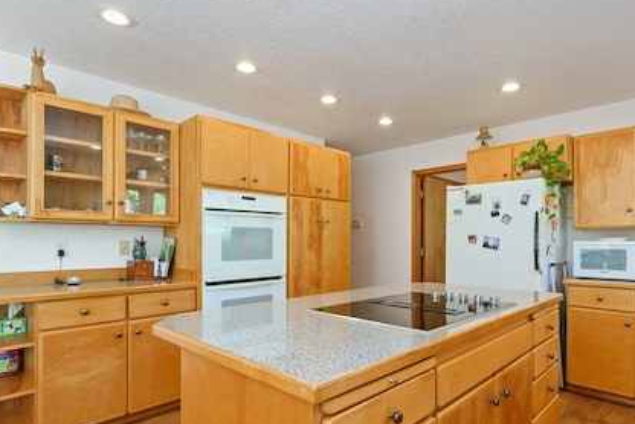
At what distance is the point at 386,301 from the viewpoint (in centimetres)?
173

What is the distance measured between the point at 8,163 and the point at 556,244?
4.00m

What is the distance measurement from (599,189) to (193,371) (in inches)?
127

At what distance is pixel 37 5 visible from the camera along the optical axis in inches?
87.6

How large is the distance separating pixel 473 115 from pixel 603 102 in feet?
3.49

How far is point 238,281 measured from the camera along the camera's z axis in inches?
120

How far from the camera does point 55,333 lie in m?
2.30

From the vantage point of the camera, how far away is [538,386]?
1636 millimetres

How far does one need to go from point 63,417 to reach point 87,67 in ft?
7.46

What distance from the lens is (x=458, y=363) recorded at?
44.9 inches

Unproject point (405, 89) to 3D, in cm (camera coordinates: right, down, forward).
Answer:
(71, -94, 304)

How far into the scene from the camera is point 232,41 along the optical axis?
2476mm

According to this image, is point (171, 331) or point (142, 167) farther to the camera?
point (142, 167)

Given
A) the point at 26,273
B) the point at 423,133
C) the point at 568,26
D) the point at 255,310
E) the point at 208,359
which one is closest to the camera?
the point at 208,359

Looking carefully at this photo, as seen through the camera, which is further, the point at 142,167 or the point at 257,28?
the point at 142,167

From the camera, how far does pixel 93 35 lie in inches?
98.6

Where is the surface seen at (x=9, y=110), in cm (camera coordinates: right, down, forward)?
(-195, -63, 277)

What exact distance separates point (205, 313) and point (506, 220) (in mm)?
2497

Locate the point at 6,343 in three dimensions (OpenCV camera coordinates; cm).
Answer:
(-168, 74, 225)

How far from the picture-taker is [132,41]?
255cm

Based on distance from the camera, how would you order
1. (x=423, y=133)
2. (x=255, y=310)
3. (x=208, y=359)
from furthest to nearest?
(x=423, y=133), (x=255, y=310), (x=208, y=359)

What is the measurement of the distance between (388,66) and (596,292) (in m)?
2.26

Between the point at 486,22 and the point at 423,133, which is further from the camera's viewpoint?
the point at 423,133
